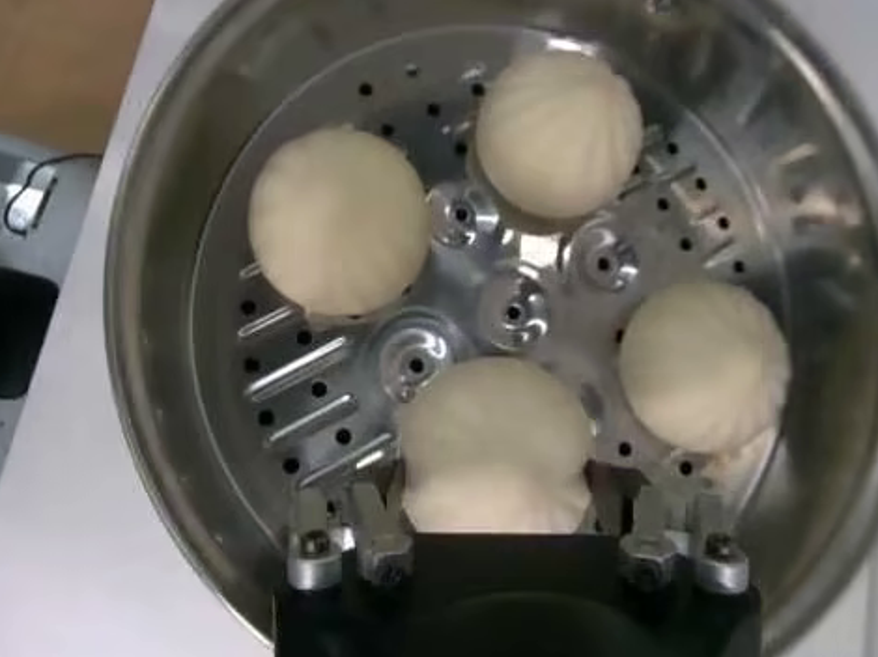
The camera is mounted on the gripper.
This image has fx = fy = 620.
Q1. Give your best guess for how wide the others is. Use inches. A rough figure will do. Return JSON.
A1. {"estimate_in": 3}

